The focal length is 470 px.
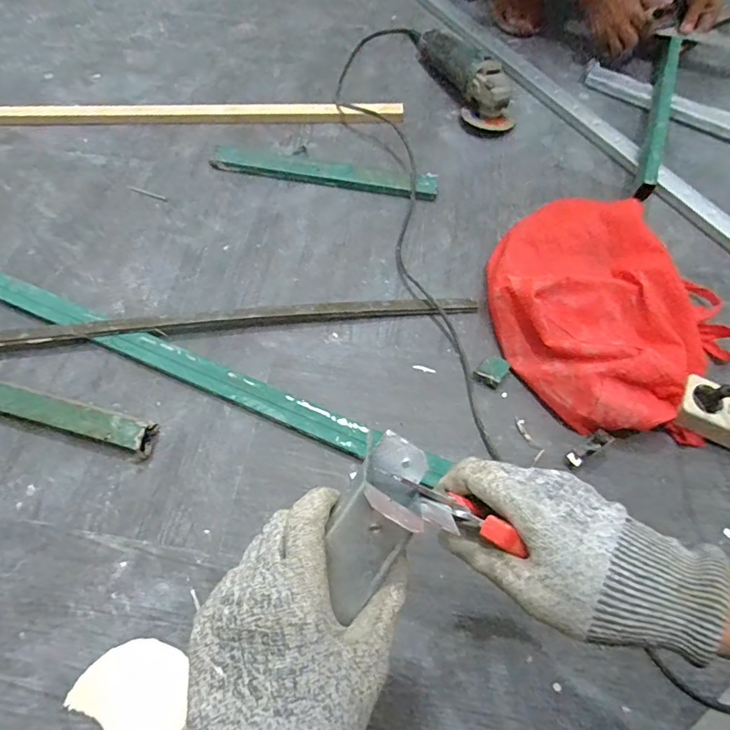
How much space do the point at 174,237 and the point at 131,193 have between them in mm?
131

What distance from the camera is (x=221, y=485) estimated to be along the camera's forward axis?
58.9cm

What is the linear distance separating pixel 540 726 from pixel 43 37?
1.52 m

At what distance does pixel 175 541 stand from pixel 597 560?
1.560ft

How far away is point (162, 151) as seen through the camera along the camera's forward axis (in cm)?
85.2

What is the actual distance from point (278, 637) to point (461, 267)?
625 mm

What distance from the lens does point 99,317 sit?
0.69m

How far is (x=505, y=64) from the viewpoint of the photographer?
3.059 feet

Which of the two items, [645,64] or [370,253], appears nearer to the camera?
[370,253]

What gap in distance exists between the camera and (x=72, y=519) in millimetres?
575

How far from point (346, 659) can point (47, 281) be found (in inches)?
29.34

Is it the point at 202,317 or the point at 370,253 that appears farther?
the point at 370,253

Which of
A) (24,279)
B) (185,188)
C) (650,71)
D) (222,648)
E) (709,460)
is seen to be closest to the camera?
(222,648)

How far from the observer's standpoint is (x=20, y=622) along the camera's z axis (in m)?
0.52

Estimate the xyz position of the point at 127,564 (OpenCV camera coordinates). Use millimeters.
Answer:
(-275, 231, 549)

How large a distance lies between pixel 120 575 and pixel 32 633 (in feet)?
0.33

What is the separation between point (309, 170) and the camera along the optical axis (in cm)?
83.3

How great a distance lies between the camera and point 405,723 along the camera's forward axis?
478mm

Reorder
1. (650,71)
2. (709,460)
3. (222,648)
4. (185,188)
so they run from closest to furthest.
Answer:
1. (222,648)
2. (709,460)
3. (185,188)
4. (650,71)

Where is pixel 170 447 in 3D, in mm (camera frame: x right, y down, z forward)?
(-250, 106, 608)

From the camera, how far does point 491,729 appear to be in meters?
0.48

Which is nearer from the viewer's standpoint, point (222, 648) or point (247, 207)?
point (222, 648)

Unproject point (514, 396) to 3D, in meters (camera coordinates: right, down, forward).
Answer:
(0.203, 0.042, 0.641)
